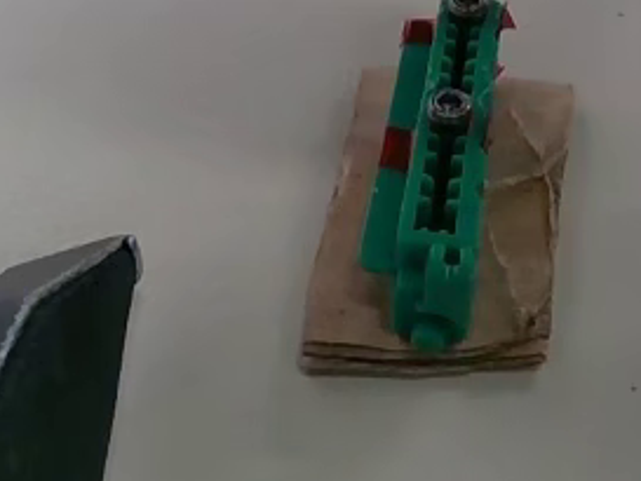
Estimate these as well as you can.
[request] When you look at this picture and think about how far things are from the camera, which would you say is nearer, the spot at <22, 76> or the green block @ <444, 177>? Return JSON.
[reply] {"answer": "green block @ <444, 177>"}
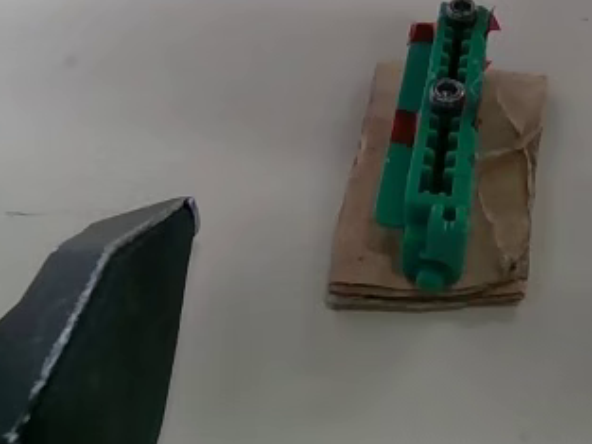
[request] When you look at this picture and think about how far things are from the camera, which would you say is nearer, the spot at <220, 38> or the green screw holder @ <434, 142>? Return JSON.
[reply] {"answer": "green screw holder @ <434, 142>"}
